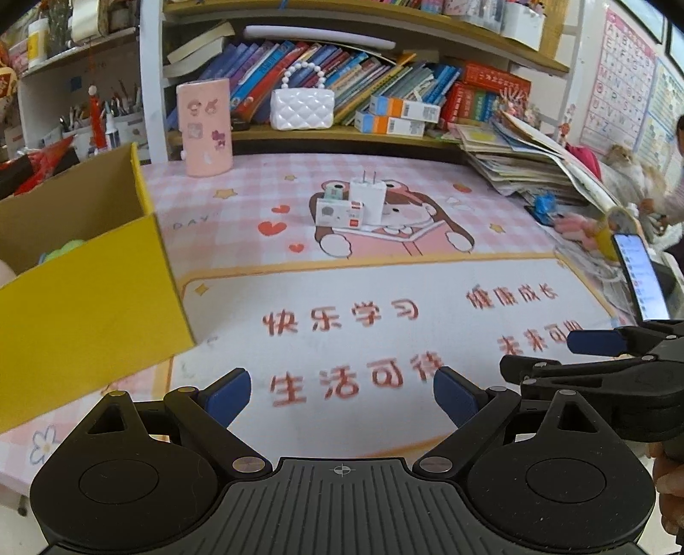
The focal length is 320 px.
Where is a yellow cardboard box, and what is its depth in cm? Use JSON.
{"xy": [86, 299], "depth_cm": 14.5}
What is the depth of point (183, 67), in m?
0.44
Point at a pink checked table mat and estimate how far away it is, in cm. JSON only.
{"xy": [385, 273], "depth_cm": 32.1}
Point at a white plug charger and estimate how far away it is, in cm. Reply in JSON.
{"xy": [369, 201], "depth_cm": 37.4}
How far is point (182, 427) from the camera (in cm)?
7.4
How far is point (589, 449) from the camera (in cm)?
5.2
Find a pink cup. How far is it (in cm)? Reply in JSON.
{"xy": [205, 128], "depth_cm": 41.5}
